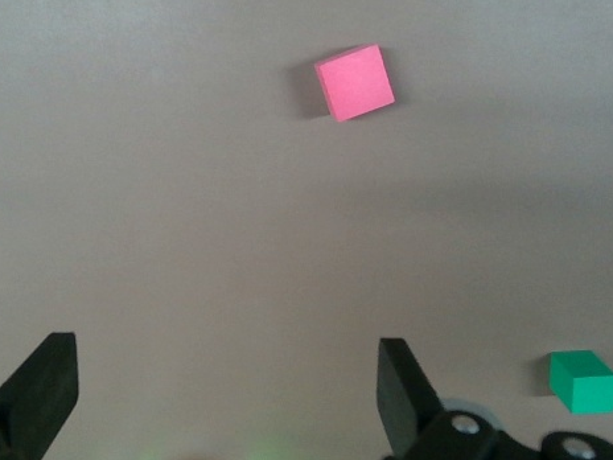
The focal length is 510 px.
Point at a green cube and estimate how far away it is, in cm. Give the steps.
Location: (583, 380)
Edges: (583, 350), (583, 414)
Apparent size = 414 - 350 = 64 px
Real size: about 7.2 cm
Depth = focal length * real size / apparent size = 510 * 7.2 / 64 = 57.4 cm
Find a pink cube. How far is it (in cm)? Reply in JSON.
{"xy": [354, 82], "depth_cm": 49.9}
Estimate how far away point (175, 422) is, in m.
0.67
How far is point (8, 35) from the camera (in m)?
0.56
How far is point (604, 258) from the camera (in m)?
0.60
